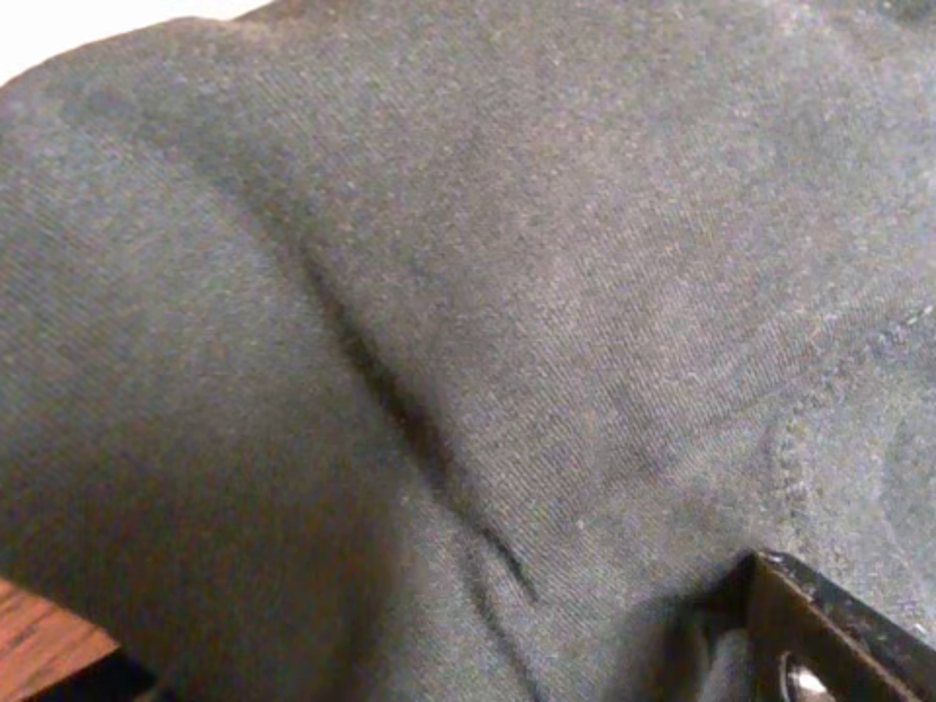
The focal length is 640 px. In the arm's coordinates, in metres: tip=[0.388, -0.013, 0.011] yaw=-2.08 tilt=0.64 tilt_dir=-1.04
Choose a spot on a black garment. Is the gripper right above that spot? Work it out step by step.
Black garment: at (463, 311)
Going straight down, the gripper lands at: (528, 572)
Error right in the picture ≈ -0.012 m
Error up in the picture ≈ 0.040 m
Picture right, in the arm's axes = (cos(yaw), sin(yaw)) = (cos(-2.08), sin(-2.08)) = (-0.487, -0.873)
Picture up, in the arm's axes = (-sin(yaw), cos(yaw)) = (0.873, -0.487)
Move = error right × picture right + error up × picture up = -0.012 × (-0.487, -0.873) + 0.040 × (0.873, -0.487) = (0.041, -0.009) m
Goal = tip + move = (0.388, -0.013) + (0.041, -0.009) = (0.429, -0.022) m
Length of the move = √(0.041² + (-0.009)²) = 0.042 m
Lined up (within 0.02 m)? 0.042 ≥ 0.02, so no
